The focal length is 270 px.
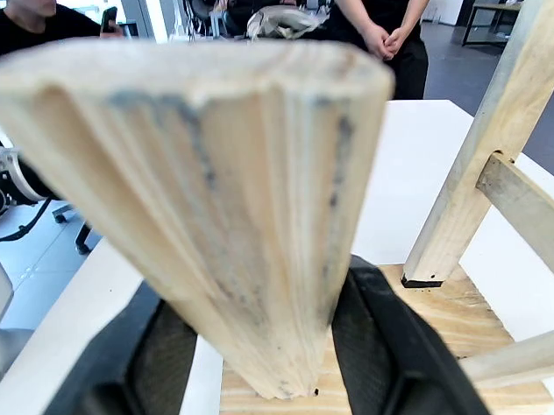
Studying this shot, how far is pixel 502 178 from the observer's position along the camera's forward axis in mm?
149

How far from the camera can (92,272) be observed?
302 millimetres

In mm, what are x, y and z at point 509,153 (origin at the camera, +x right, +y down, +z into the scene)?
(130, -30, 155)

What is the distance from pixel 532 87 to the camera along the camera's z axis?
133mm

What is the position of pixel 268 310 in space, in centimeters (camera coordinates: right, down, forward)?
(-0.2, 2.6, 6.5)

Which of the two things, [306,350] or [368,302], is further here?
[306,350]

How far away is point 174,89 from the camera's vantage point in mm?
44

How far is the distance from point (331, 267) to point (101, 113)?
5.4 cm

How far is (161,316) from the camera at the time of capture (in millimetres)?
58

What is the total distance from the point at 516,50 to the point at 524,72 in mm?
11

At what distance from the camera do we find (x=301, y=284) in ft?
0.20

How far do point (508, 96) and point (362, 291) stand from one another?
141mm

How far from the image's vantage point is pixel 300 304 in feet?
0.22

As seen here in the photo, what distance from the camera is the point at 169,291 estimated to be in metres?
0.06

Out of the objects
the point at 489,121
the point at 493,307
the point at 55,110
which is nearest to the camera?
the point at 55,110

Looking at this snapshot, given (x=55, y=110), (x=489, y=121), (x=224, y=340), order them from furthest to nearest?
(x=489, y=121) > (x=224, y=340) > (x=55, y=110)

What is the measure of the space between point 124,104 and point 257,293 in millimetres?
45

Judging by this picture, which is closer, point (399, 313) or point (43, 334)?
point (399, 313)

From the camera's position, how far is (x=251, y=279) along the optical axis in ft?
0.19

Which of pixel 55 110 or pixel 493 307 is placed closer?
pixel 55 110

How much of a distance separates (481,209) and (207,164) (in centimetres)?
19.7

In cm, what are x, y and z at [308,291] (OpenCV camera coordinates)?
(0.8, 2.1, 6.5)

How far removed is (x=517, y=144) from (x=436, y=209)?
56 mm
